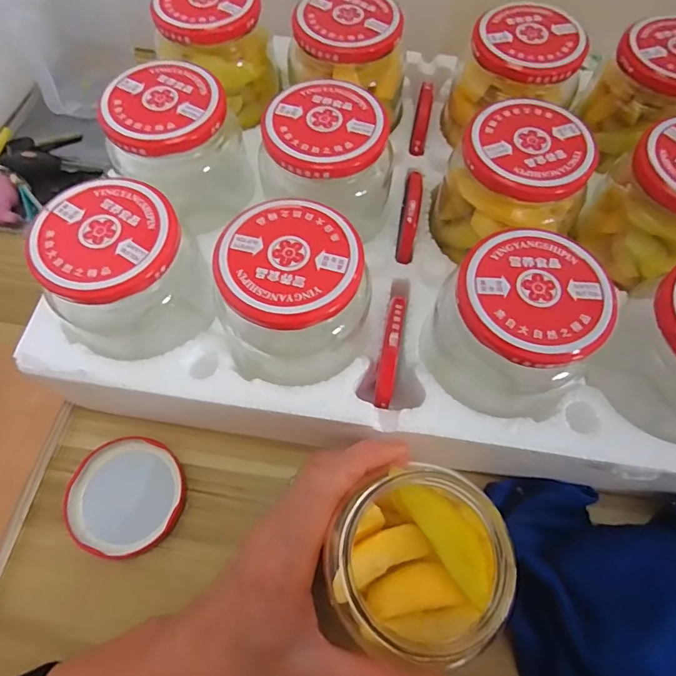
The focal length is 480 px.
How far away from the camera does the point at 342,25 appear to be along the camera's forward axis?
1.002ft

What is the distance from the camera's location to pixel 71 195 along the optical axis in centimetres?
24.3

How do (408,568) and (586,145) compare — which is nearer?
(408,568)

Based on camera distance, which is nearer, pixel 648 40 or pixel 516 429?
pixel 516 429

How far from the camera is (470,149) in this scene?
0.860 ft

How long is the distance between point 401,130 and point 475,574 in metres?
0.302

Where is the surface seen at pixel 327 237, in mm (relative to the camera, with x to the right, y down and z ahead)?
(-5, -49, 233)

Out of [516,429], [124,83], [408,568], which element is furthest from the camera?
[124,83]

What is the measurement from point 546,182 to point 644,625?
24.7 centimetres

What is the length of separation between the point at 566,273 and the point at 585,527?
16.5 cm

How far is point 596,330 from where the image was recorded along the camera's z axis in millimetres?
212

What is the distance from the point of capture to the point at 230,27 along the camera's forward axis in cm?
31.0

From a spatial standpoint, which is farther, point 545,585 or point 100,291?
point 545,585

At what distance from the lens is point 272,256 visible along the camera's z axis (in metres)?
0.227

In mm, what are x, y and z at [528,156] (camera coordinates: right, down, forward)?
(102, -97, 257)

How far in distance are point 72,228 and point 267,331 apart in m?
0.108

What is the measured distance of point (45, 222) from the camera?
0.236 m

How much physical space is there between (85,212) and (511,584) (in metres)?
0.258

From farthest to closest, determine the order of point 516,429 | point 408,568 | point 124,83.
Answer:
point 124,83 > point 516,429 > point 408,568

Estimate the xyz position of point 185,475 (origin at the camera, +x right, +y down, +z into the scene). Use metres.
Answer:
(-0.100, 0.089, 0.313)

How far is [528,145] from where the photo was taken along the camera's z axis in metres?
0.261

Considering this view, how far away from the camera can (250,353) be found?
0.880ft

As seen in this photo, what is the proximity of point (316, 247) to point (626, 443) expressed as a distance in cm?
18.9
